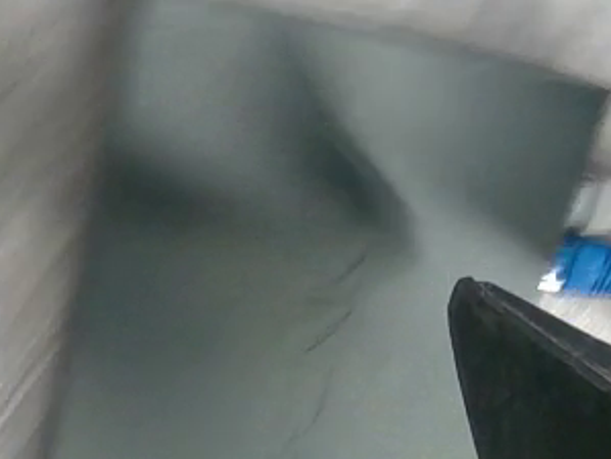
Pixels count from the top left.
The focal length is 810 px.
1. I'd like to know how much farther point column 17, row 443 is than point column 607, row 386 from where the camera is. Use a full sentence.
The distance from the camera to point column 17, row 443 exceeds that to point column 607, row 386 by 8.8 centimeters.
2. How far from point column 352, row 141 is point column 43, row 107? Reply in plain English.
Straight-line distance, point column 43, row 107 to point column 352, row 141: 6.6 centimeters.
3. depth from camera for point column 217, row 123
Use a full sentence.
Point column 217, row 123 lies at roughly 16.6 centimeters from the camera.
